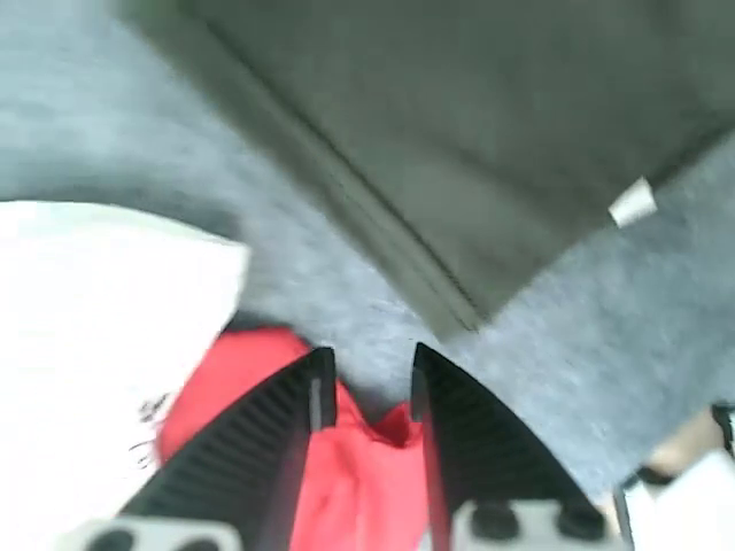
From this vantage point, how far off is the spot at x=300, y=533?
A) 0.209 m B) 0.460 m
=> A
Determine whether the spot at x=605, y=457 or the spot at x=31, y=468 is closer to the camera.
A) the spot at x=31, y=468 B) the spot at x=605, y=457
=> A
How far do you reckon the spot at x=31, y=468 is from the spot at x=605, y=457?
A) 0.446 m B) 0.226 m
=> B
